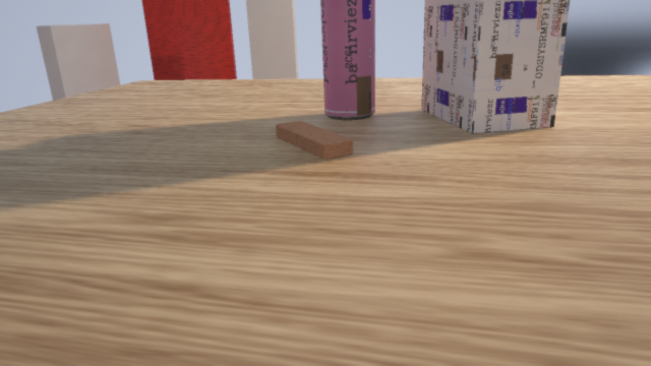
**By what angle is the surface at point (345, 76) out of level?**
90 degrees

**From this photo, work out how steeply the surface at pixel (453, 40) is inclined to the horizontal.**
90 degrees

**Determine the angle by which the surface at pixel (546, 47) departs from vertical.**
0 degrees

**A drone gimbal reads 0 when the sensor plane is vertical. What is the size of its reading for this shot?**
19 degrees

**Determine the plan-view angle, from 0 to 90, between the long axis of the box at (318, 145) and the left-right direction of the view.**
61 degrees

